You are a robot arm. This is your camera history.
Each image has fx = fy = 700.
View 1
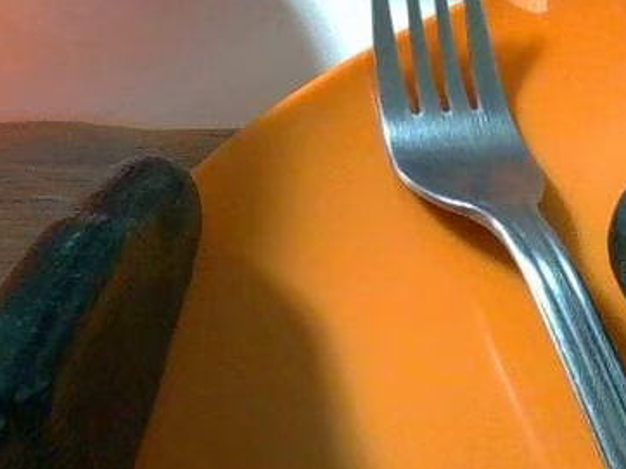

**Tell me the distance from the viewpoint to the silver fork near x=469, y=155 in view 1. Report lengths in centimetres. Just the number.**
11.9

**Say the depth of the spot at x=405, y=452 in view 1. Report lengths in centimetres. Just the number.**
9.0

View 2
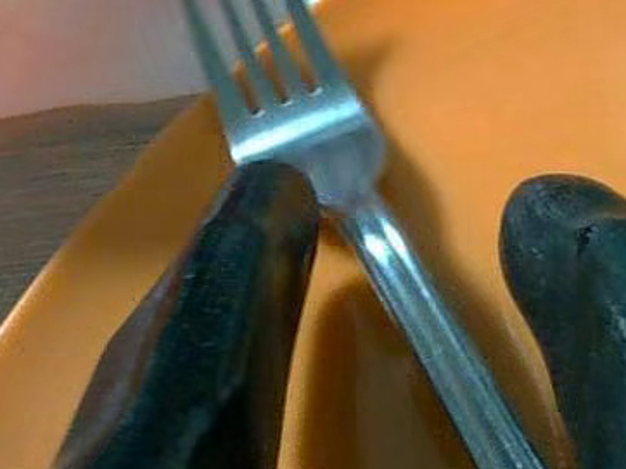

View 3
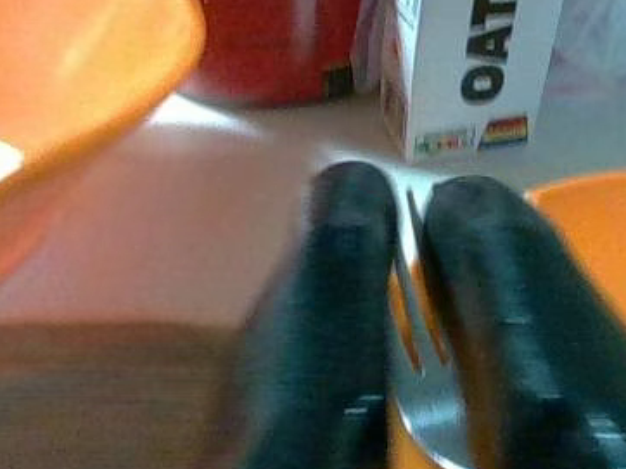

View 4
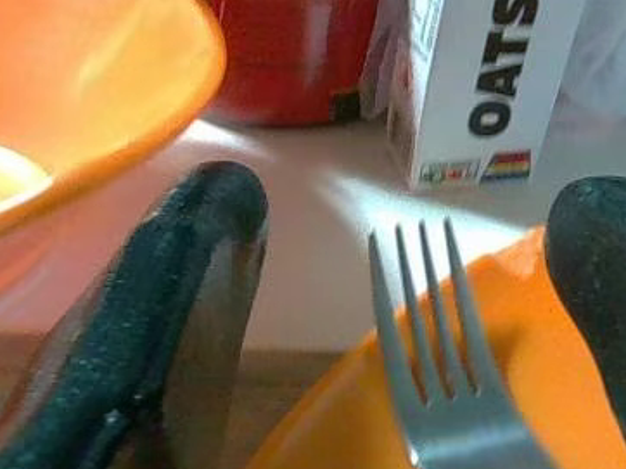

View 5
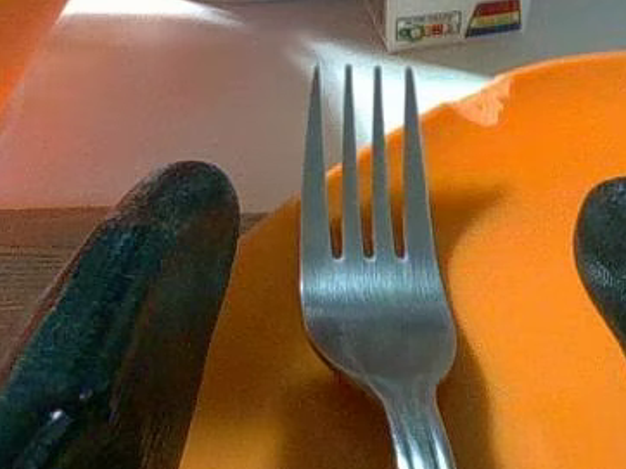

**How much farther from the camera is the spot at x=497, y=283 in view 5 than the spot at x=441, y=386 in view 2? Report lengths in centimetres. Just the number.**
3.0

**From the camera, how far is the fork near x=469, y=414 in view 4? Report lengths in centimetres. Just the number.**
14.4

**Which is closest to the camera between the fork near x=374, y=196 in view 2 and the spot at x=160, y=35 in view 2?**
fork near x=374, y=196 in view 2

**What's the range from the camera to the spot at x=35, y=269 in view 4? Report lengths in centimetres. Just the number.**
19.2

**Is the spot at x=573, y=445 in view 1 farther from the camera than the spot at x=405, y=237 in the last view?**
nope

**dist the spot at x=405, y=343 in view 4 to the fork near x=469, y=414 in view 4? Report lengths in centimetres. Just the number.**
2.2

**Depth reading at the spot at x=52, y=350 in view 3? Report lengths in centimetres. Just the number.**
16.6

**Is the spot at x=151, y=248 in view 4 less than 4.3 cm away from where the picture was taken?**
nope

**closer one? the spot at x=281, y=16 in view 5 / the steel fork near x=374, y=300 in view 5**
steel fork near x=374, y=300 in view 5

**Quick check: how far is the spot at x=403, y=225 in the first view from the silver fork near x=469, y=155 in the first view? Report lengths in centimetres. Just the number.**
1.8

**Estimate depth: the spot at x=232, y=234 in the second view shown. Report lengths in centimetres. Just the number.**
8.4

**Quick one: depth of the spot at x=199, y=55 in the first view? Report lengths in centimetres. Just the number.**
16.6

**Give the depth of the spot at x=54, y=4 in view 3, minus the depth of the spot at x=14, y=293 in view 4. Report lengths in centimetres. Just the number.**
4.3

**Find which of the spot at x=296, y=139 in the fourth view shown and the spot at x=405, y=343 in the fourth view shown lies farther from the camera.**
spot at x=296, y=139 in the fourth view shown

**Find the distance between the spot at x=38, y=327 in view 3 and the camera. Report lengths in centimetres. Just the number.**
17.2

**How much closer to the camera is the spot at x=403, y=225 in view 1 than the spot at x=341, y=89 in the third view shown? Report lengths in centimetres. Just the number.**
14.5

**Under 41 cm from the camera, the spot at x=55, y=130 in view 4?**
yep

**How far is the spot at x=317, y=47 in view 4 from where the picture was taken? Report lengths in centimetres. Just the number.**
24.5

